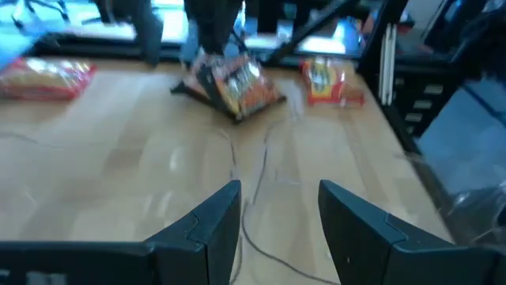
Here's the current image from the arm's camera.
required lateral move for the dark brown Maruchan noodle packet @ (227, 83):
Left.
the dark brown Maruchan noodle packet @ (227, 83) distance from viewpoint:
0.42 m.
